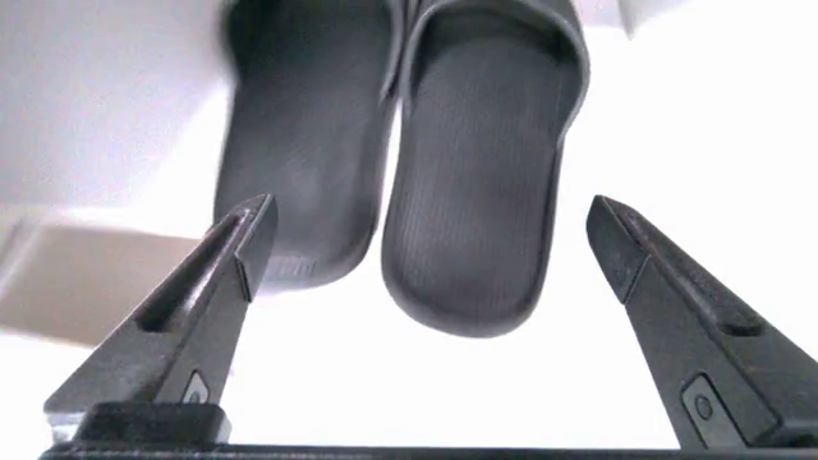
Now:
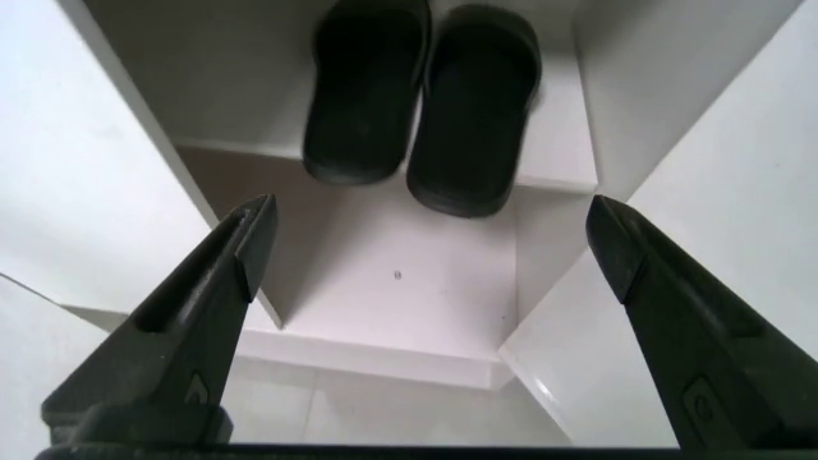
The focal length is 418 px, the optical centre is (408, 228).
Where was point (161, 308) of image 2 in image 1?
on the gripper
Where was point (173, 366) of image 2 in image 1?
on the gripper
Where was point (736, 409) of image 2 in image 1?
on the gripper
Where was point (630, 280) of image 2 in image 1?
on the gripper
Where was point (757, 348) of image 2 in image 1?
on the gripper
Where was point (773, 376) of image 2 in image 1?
on the gripper
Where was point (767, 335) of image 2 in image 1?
on the gripper
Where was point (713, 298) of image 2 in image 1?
on the gripper
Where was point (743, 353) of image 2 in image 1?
on the gripper
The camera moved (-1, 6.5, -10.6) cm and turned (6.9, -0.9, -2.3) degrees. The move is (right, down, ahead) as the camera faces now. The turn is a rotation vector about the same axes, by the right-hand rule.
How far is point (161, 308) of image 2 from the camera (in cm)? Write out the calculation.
Match in image 1: it moves with the camera, so can't triangulate
Estimated depth: about 7.7 cm
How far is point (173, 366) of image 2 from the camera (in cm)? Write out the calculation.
Match in image 1: it moves with the camera, so can't triangulate
Estimated depth: about 6.7 cm
